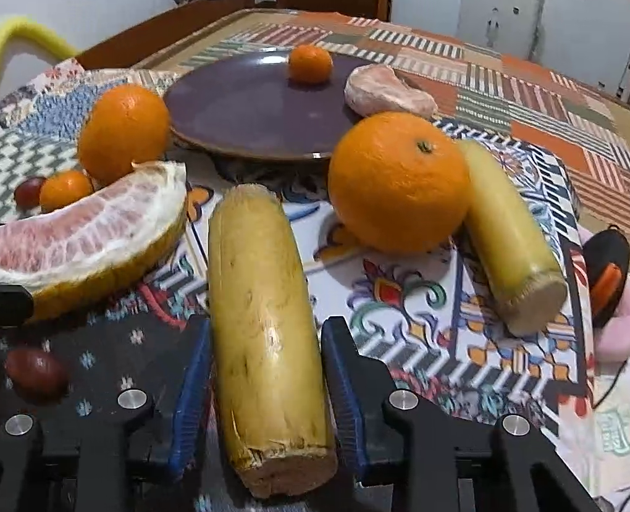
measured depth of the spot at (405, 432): 7.5 cm
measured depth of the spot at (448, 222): 15.6 cm
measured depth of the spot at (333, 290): 17.0 cm
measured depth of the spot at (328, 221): 19.9 cm
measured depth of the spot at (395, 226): 15.6 cm
